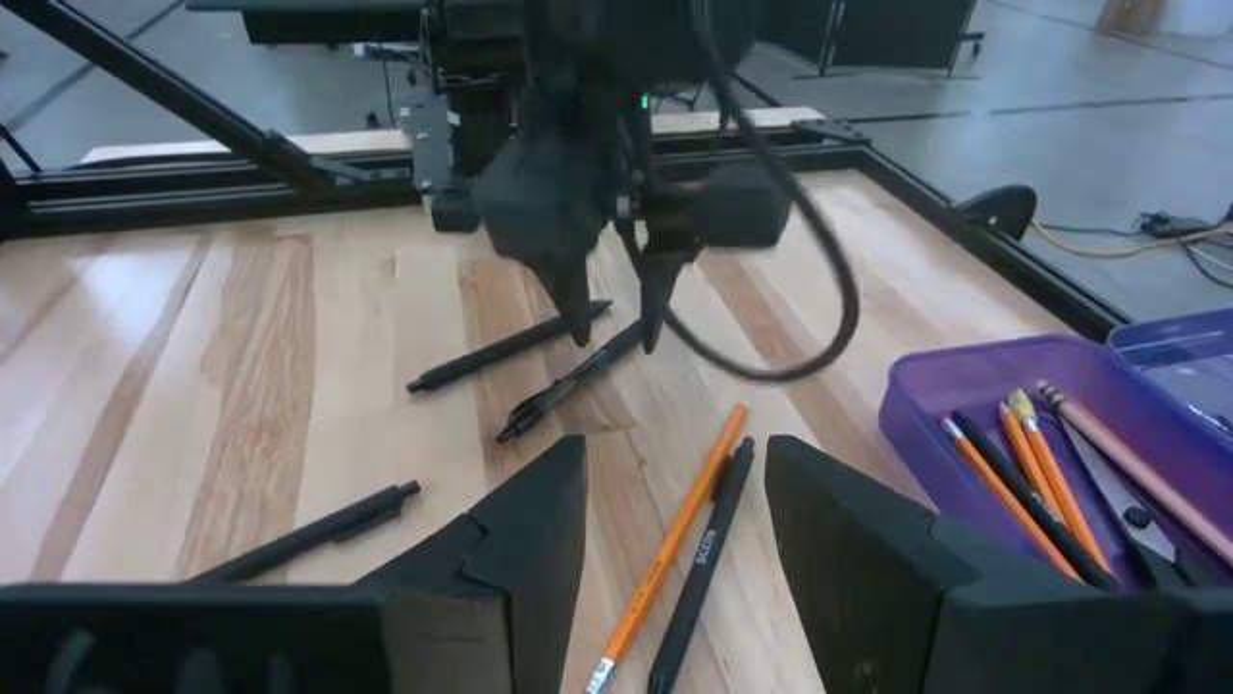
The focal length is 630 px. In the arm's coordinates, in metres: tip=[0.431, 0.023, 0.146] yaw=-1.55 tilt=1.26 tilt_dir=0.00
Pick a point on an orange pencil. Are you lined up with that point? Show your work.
Orange pencil: pixel (1022, 403)
Going straight down, the gripper lands: below the image
Error right in the image ≈ 0.225 m
Error up in the image ≈ 0.181 m
Image right, in the arm's axes = (cos(yaw), sin(yaw)) = (cos(-1.55), sin(-1.55)) = (0.021, -1.000)
Image up, in the arm's axes = (-sin(yaw), cos(yaw)) = (1.000, 0.021)
Move = error right × image right + error up × image up = 0.225 × (0.021, -1.000) + 0.181 × (1.000, 0.021) = (0.186, -0.221) m
Target = tip + move = (0.431, 0.023) + (0.186, -0.221) = (0.617, -0.198) m
Length of the move = √(0.186² + (-0.221)²) = 0.289 m
Lined up (within 0.02 m)? 0.289 ≥ 0.02, so no
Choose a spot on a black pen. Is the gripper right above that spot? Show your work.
Black pen: pixel (459, 367)
Going straight down, the gripper lands: below the image
Error right in the image ≈ -0.093 m
Error up in the image ≈ 0.205 m
Image right, in the arm's axes = (cos(yaw), sin(yaw)) = (cos(-1.55), sin(-1.55)) = (0.021, -1.000)
Image up, in the arm's axes = (-sin(yaw), cos(yaw)) = (1.000, 0.021)
Move = error right × image right + error up × image up = -0.093 × (0.021, -1.000) + 0.205 × (1.000, 0.021) = (0.203, 0.097) m
Target = tip + move = (0.431, 0.023) + (0.203, 0.097) = (0.634, 0.120) m
Length of the move = √(0.203² + 0.097²) = 0.225 m
Lined up (within 0.02 m)? 0.225 ≥ 0.02, so no
